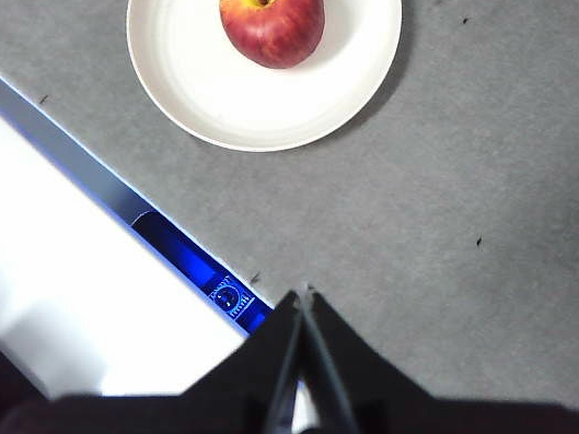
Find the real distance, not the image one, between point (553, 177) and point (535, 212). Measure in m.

They're about 0.028 m apart.

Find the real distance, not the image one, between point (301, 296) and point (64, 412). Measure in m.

They're about 0.075 m apart.

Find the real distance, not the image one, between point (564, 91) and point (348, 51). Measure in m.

They're about 0.158 m apart.

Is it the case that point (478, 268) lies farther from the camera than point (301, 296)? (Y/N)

Y.

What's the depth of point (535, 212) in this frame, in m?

About 0.343 m from the camera.

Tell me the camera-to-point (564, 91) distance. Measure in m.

Estimated at 0.348 m.

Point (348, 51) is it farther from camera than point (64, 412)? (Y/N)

Y.

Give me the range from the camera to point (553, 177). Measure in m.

That's 0.344 m.

